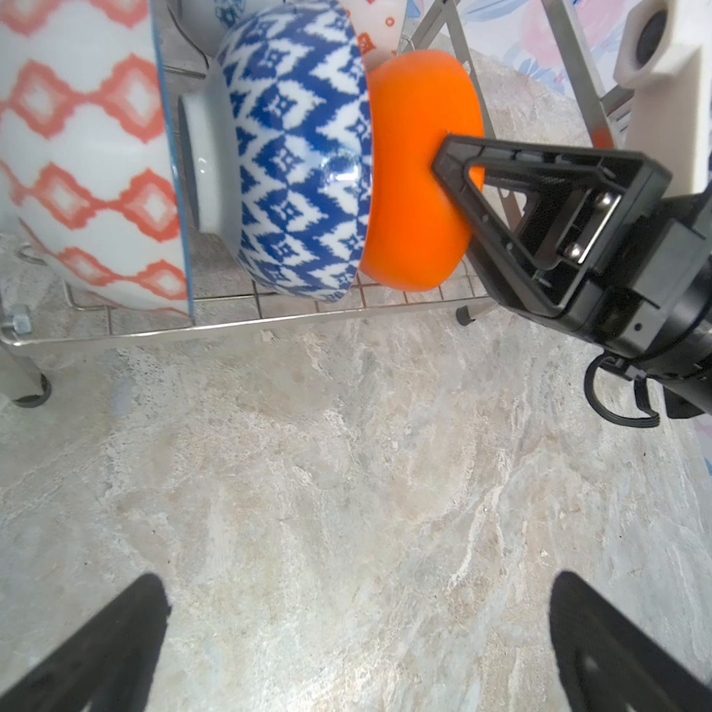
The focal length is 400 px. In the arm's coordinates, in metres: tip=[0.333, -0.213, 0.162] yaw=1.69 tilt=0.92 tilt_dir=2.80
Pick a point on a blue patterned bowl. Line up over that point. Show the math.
Blue patterned bowl: pixel (294, 80)
Where the gripper would land: (222, 543)
Gap right in the picture ≈ -0.024 m (as if seen from straight overhead; perspective puts the point's pixel right of the landing spot)
Gap up in the picture ≈ 0.140 m
Picture right, in the arm's axes = (cos(yaw), sin(yaw)) = (cos(1.69), sin(1.69)) = (-0.119, 0.993)
Picture up, in the arm's axes = (-sin(yaw), cos(yaw)) = (-0.993, -0.119)
Move = gap right × picture right + gap up × picture up = -0.024 × (-0.119, 0.993) + 0.140 × (-0.993, -0.119) = (-0.136, -0.040) m
Target = tip + move = (0.333, -0.213) + (-0.136, -0.040) = (0.197, -0.253) m
Distance to move = √((-0.136)² + (-0.040)²) = 0.142 m
Lined up already (within 0.02 m)? 0.142 ≥ 0.02, so no
